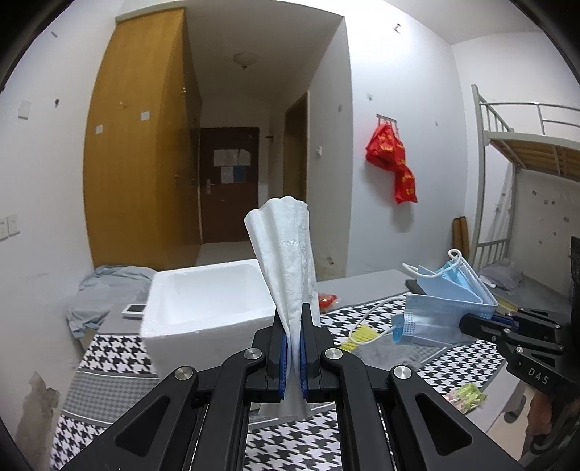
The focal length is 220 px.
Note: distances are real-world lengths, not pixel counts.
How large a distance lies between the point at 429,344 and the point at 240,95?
4046 mm

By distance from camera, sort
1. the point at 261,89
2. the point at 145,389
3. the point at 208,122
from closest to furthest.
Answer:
the point at 145,389 < the point at 261,89 < the point at 208,122

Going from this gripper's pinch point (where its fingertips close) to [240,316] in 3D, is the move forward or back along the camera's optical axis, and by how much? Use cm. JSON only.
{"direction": "forward", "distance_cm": 7.7}

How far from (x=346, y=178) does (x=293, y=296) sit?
1520 millimetres

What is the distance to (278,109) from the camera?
2.87 metres

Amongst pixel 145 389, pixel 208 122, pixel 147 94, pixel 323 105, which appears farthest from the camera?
pixel 208 122

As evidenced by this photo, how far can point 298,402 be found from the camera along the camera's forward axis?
86mm

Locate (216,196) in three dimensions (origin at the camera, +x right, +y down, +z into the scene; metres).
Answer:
(-1.276, -0.953, 3.574)

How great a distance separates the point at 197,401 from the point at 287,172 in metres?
2.90

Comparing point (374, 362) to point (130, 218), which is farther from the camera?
point (130, 218)

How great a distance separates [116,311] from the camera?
432 millimetres

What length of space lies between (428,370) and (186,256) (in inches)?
91.16

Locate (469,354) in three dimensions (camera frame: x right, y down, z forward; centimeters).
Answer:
(35.6, 20.5, 30.3)

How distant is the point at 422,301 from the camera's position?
16.7cm

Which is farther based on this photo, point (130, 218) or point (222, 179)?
point (222, 179)

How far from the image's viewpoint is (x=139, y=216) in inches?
45.09

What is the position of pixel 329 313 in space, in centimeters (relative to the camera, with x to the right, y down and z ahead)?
(8.7, 14.0, 49.5)

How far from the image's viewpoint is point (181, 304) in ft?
1.04

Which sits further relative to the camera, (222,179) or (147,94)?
(222,179)

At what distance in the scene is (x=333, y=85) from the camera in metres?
1.40

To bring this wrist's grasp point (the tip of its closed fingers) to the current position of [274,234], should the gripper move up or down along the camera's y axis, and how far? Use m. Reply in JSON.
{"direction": "up", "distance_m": 0.044}

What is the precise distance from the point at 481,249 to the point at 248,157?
3.55 metres

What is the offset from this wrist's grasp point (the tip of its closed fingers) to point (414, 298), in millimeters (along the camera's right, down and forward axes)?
(108, 6, 41)

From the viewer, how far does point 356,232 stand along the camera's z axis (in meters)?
1.52

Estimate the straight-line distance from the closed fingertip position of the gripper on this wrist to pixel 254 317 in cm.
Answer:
8.9

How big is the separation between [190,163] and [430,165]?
2.71 meters

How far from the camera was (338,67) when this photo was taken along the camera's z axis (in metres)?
1.28
